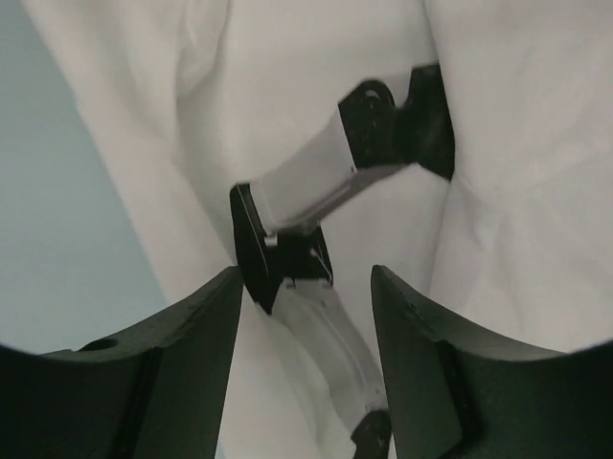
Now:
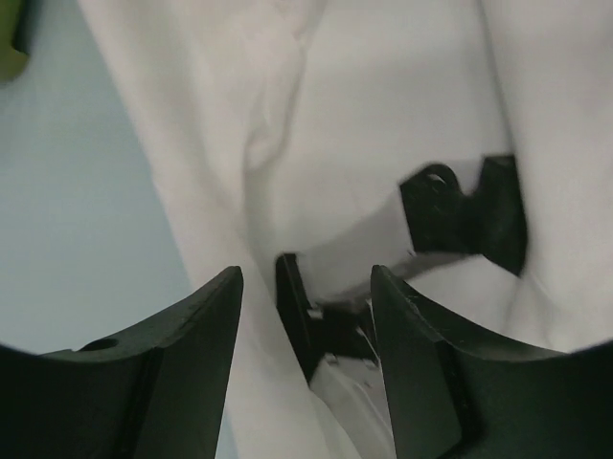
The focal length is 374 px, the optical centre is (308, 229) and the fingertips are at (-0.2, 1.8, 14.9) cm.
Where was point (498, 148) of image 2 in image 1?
[424, 57]
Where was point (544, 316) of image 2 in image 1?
[471, 213]
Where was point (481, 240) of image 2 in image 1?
[415, 149]
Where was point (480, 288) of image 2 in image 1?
[416, 195]
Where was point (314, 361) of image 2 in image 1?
[274, 289]
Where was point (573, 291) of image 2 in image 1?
[495, 185]
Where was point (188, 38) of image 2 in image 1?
out of view
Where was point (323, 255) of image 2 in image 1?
[274, 183]
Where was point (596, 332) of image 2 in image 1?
[515, 223]
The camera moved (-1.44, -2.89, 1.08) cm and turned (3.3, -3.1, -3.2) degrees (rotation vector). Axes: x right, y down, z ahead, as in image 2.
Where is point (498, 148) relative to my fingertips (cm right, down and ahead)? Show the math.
Match in image 1: (424, 57)
Lens distortion: small
Corrected for the turn = (424, 57) rotated by (-3.3, 3.1, 3.2) degrees = (452, 87)
Shift in y = 87 − 148 = -61 px
Pixels from centre = 87 − 229 = -142 px
Depth = (focal length × move down − pixels from centre × move ahead) ÷ shift = (374 × (-2.89) − (-142) × 1.08) ÷ (-61) = (-1080.86 − (-153.36)) ÷ (-61) = -927.5 ÷ (-61) = 15.2 cm
Right of the camera = (x − centre x) × depth ÷ focal length = (498 − 308) × 15.2 ÷ 374 = 7.7 cm
Down from the camera = (y − centre y) × depth ÷ focal length = (148 − 229) × 15.2 ÷ 374 = -3.3 cm
Offset = (right, down, depth) − fingertips = (7.7, -3.3, 15.2) − (-0.2, 1.8, 14.9) = (7.9, -5.1, 0.3) cm
Between the fingers? no
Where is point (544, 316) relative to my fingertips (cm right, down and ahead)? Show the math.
Match in image 1: (471, 213)
Lens distortion: small
Corrected for the turn = (471, 213) rotated by (-3.3, 3.1, 3.2) degrees = (496, 244)
Shift in y = 244 − 316 = -72 px
Pixels from centre = 244 − 229 = 15 px
Depth = (focal length × move down − pixels from centre × move ahead) ÷ shift = (374 × (-2.89) − 15 × 1.08) ÷ (-72) = (-1080.86 − 16.2) ÷ (-72) = -1097.06 ÷ (-72) = 15.2 cm
Right of the camera ≈ 9.8 cm
Down from the camera ≈ 3.7 cm
Offset = (right, down, depth) − fingertips = (9.8, 3.7, 15.2) − (-0.2, 1.8, 14.9) = (10.0, 1.9, 0.3) cm
Between the fingers? no
